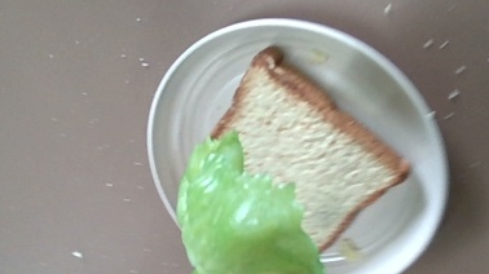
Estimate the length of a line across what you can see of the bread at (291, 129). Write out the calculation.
Physical span ≈ 11.0 cm
Edge pixels: (242, 78), (365, 207)
Span in pixels = sqrt((365 - 242)^2 + (207 - 78)^2) = 178 px
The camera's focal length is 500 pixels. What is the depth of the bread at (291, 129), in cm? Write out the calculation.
Depth = focal length * physical span / span in pixels = 500 * 11.0 / 178 = 30.9 cm
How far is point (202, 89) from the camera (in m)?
0.321
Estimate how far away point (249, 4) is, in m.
0.298
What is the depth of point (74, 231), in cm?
45.7
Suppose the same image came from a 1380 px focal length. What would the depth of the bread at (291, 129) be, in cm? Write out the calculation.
Depth = focal length * physical span / span in pixels = 1380 * 11.0 / 178 = 85.3 cm
